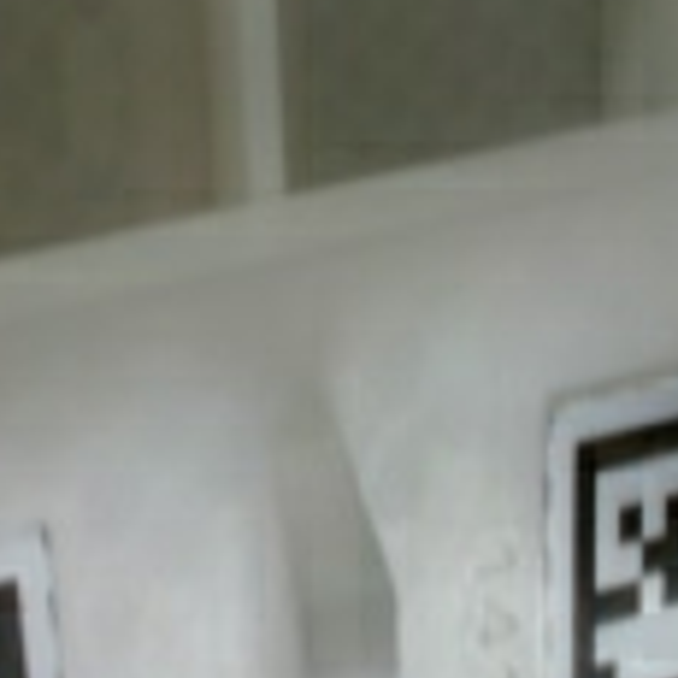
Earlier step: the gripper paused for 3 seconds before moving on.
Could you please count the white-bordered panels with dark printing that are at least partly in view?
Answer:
Two, both partly visible.
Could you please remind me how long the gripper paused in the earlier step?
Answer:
The gripper paused for 3 seconds.
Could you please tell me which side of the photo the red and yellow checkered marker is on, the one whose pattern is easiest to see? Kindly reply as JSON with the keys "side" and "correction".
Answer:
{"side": "right", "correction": "The marker is black and white, not red and yellow."}
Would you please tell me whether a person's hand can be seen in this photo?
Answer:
No, there is no hand to be seen in this photo.
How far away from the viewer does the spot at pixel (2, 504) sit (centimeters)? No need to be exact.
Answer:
9 centimeters
